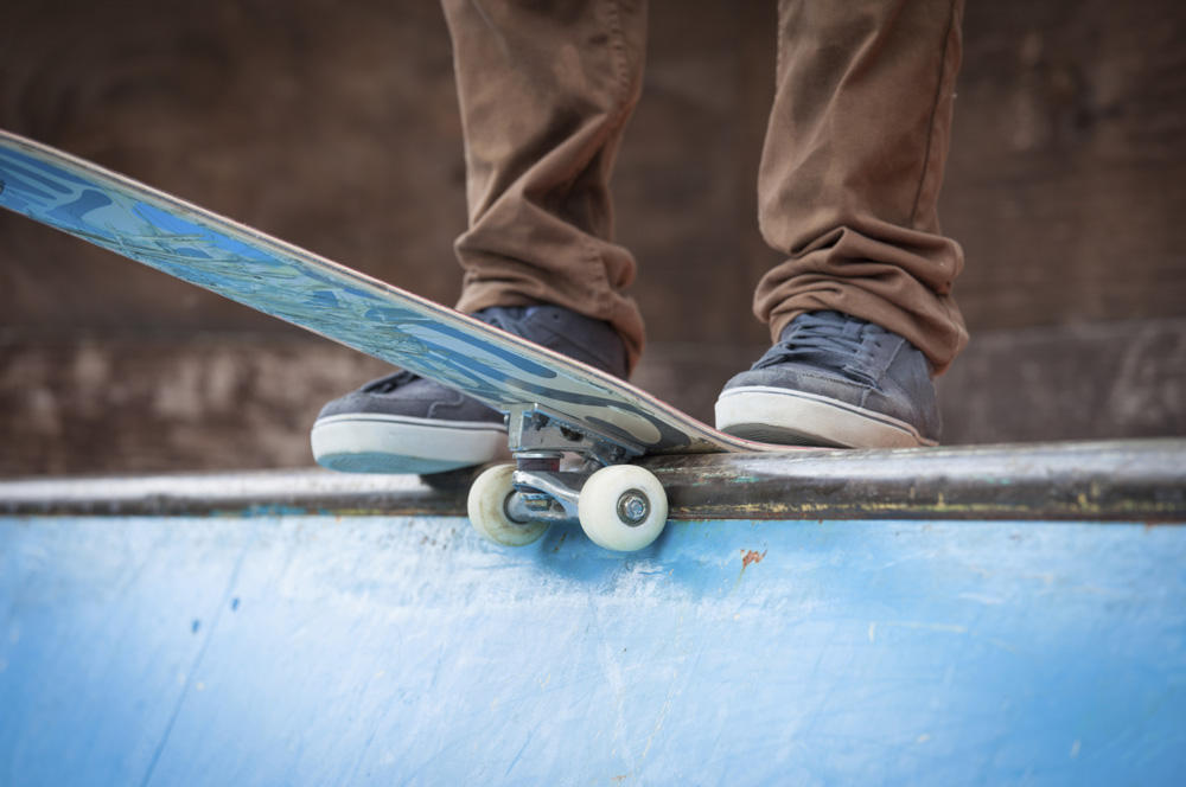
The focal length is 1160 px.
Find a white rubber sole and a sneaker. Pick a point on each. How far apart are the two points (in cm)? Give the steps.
White rubber sole: at (809, 421), depth ≈ 73.0 cm
Sneaker: at (446, 413), depth ≈ 83.3 cm
Gap across the image ≈ 24.2 cm
Depth gap = 83.3 - 73.0 = 10.3 cm
Total distance = sqrt(gap across the image^2 + depth gap^2) = sqrt(24.2^2 + 10.3^2) = 26.3 cm
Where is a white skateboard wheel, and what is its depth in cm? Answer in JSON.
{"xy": [623, 507], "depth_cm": 65.5}
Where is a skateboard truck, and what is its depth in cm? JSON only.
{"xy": [568, 494], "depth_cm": 68.1}
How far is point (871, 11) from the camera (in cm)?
79.5
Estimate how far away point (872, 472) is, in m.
0.59
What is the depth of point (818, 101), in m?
0.83
